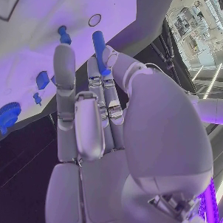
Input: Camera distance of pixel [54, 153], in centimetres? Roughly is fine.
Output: 80 centimetres from the camera.
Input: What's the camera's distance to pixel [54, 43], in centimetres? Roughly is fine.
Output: Maybe 12 centimetres.
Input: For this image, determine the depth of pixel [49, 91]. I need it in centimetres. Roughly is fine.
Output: Close to 24 centimetres.
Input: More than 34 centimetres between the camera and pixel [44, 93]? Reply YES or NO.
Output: NO
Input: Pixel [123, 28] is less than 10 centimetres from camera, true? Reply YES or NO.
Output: NO
